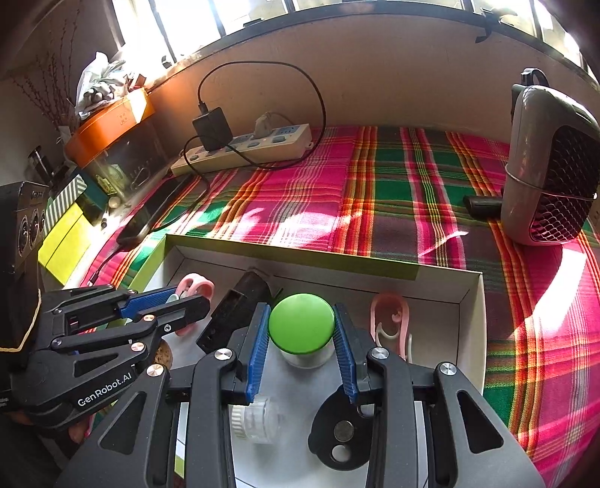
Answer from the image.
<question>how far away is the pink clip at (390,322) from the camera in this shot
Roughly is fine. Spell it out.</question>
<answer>Eleven centimetres</answer>
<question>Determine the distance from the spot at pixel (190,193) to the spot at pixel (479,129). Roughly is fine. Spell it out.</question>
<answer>Forty-eight centimetres</answer>
